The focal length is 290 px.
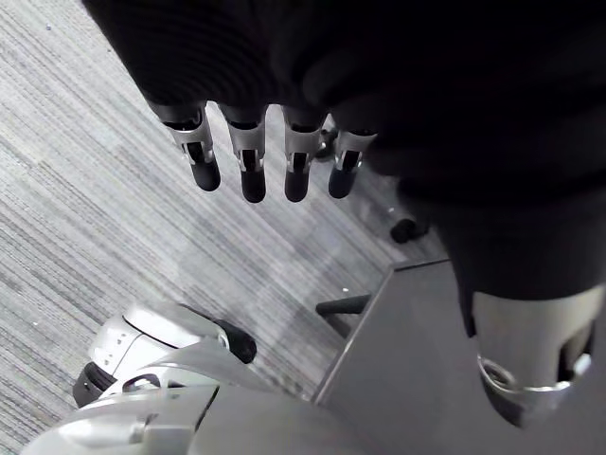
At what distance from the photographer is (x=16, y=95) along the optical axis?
1.637 feet

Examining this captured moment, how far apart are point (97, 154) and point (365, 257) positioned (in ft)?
1.993

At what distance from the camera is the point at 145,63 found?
0.218 ft

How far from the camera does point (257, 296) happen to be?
0.608 metres

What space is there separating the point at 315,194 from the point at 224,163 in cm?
22.2

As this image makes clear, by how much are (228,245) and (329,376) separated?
0.339 meters

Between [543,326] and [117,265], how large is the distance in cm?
61.2

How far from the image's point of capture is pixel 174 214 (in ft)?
1.872

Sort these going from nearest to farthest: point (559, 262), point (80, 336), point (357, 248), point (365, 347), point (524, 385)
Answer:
point (559, 262)
point (524, 385)
point (365, 347)
point (80, 336)
point (357, 248)

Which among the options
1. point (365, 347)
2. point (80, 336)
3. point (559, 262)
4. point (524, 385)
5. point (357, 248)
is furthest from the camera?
point (357, 248)

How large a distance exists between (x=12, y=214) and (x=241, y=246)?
0.382 m

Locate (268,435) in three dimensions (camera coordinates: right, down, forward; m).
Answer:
(-0.017, 0.079, 0.114)

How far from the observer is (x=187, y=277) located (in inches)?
22.11

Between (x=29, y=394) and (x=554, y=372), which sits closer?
(x=554, y=372)

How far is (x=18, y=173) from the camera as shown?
48.7 cm

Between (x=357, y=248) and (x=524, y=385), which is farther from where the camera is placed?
(x=357, y=248)

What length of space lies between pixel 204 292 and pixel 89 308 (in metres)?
0.188

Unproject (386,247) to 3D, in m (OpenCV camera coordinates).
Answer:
(0.204, 0.031, 0.761)

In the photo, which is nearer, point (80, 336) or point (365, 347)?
point (365, 347)

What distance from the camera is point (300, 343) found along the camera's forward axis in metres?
0.627

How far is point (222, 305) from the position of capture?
577 millimetres

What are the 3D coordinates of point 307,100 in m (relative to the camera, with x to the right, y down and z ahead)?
(-0.001, -0.029, 0.062)

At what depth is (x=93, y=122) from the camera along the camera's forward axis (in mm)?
539
